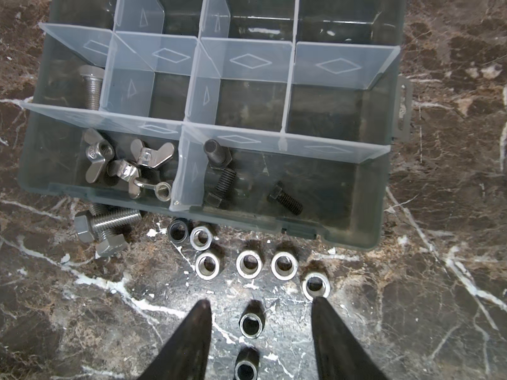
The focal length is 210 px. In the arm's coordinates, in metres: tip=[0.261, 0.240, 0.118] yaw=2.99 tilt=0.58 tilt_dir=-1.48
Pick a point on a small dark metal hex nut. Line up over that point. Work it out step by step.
Small dark metal hex nut: at (252, 324)
Where the gripper would land: (276, 260)
Gap right in the picture: about -0.024 m
Gap up in the picture: about -0.056 m
Picture right, in the arm's axes = (cos(yaw), sin(yaw)) = (cos(2.99), sin(2.99)) = (-0.989, 0.151)
Picture up, in the arm's axes = (-sin(yaw), cos(yaw)) = (-0.151, -0.989)
Move = gap right * picture right + gap up * picture up = -0.024 * (-0.989, 0.151) + (-0.056) * (-0.151, -0.989) = (0.032, 0.052) m
Target = tip + move = (0.261, 0.240) + (0.032, 0.052) = (0.293, 0.292) m
Distance to move = sqrt(0.032^2 + 0.052^2) = 0.061 m
Lined up already (within 0.02 m)? 0.061 >= 0.02, so no
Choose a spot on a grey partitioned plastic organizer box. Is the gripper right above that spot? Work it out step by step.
Grey partitioned plastic organizer box: at (336, 198)
Where the gripper would land: (276, 260)
Gap right in the picture: about 0.054 m
Gap up in the picture: about 0.051 m
Picture right, in the arm's axes = (cos(yaw), sin(yaw)) = (cos(2.99), sin(2.99)) = (-0.989, 0.151)
Picture up, in the arm's axes = (-sin(yaw), cos(yaw)) = (-0.151, -0.989)
Move = gap right * picture right + gap up * picture up = 0.054 * (-0.989, 0.151) + 0.051 * (-0.151, -0.989) = (-0.061, -0.042) m
Target = tip + move = (0.261, 0.240) + (-0.061, -0.042) = (0.200, 0.198) m
Distance to move = sqrt((-0.061)^2 + (-0.042)^2) = 0.074 m
Lined up (within 0.02 m)? 0.074 >= 0.02, so no
